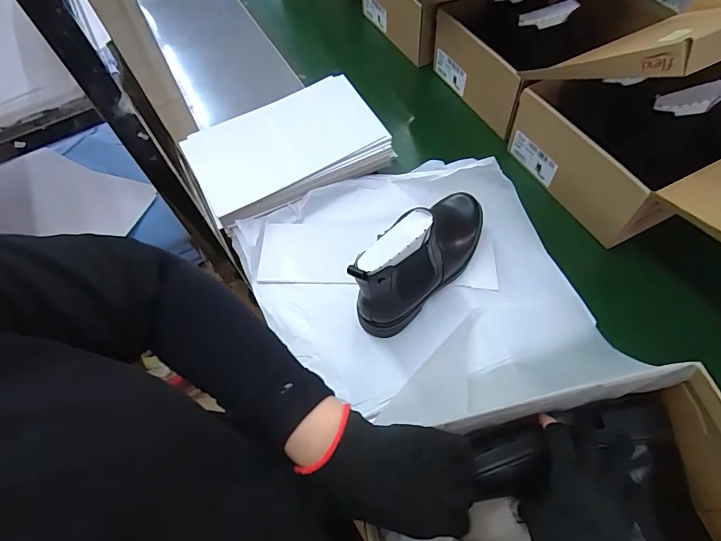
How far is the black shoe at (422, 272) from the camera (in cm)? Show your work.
Opposite edges: (357, 318), (478, 202)
Real size parallel to the image plane ≈ 21.6 cm
Size in the image = sqrt((478 - 357)^2 + (318 - 202)^2) = 168 px
Focal length ≈ 400 px
Distance from the camera = focal length * real size / size in the image = 400 * 21.6 / 168 = 51.4 cm
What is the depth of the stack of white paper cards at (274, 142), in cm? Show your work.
Opposite edges: (200, 188), (375, 115)
Real size parallel to the image plane ≈ 32.8 cm
Size in the image = sqrt((375 - 200)^2 + (188 - 115)^2) = 190 px
Distance from the camera = focal length * real size / size in the image = 400 * 32.8 / 190 = 69.1 cm
